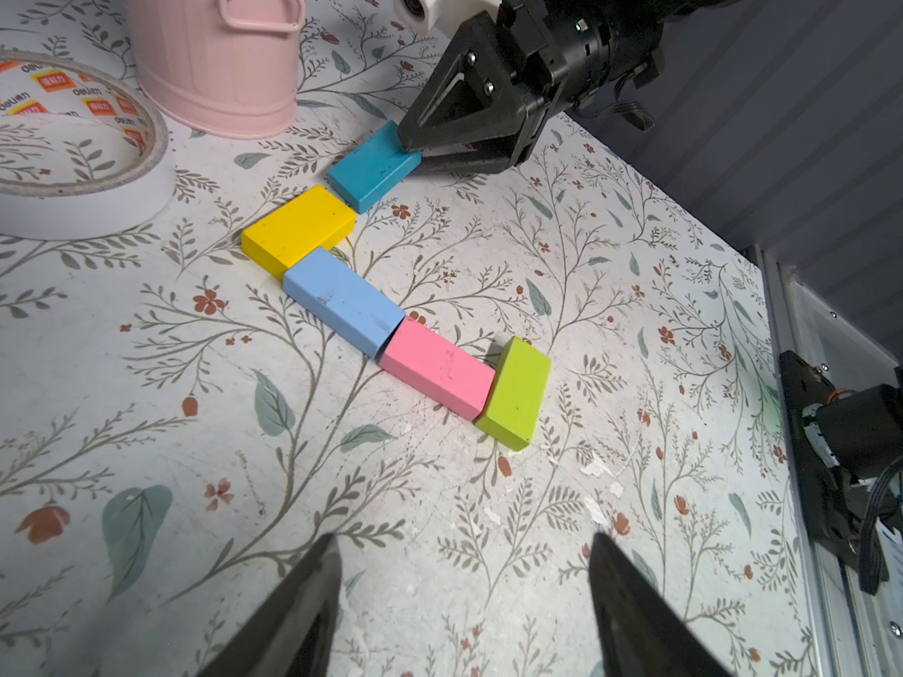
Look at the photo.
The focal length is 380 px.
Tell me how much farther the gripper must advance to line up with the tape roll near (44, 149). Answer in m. about 0.15 meters
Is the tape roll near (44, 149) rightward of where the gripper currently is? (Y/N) N
